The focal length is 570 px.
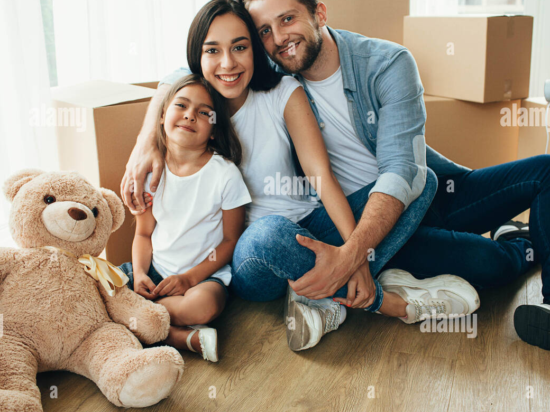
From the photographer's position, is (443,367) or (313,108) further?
(313,108)

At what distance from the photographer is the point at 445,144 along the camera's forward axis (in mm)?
2179

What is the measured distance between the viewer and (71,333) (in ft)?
3.64

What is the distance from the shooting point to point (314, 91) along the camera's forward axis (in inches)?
56.5

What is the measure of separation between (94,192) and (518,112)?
176cm

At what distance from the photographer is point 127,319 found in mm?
1186

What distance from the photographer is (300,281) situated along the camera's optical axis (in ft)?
3.96

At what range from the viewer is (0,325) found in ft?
3.51

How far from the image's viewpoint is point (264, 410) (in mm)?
1042

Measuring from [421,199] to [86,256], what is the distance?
76cm

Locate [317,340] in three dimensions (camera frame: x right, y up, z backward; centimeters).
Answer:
(9, -29, -122)

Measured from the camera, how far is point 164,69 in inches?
89.0

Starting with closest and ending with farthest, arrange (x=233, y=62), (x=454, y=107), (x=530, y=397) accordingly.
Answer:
(x=530, y=397) < (x=233, y=62) < (x=454, y=107)

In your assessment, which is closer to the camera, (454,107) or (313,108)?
(313,108)

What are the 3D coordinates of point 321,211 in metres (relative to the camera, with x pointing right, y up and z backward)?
(0.11, -0.01, -1.40)

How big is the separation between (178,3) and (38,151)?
0.90 metres

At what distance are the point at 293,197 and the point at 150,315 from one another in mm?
454

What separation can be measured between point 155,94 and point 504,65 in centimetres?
133

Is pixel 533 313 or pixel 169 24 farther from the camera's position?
pixel 169 24

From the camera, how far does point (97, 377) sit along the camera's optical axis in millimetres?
1072

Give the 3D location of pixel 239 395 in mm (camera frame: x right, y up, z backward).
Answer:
(-66, -358, -1080)

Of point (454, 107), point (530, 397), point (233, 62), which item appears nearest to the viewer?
point (530, 397)

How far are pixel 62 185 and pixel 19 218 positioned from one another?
101mm
